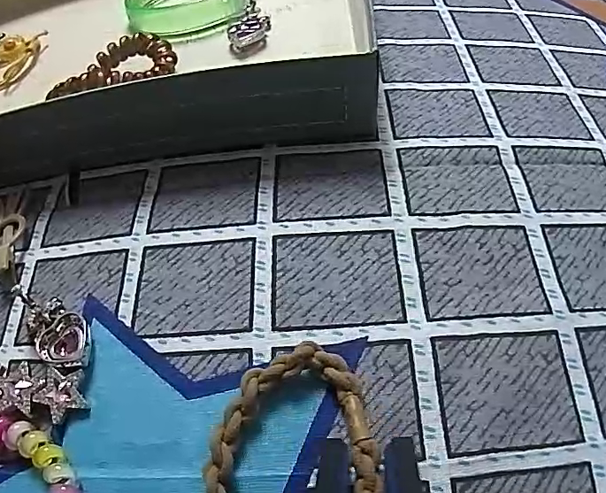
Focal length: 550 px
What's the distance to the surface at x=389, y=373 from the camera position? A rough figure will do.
14cm
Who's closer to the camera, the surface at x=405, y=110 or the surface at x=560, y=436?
the surface at x=560, y=436
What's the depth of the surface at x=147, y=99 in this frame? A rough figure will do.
18cm
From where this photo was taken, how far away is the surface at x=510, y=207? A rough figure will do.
17cm
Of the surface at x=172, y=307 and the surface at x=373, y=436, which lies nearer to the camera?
the surface at x=373, y=436
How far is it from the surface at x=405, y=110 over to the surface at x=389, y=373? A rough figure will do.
11cm
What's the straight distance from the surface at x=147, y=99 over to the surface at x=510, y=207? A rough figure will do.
13cm
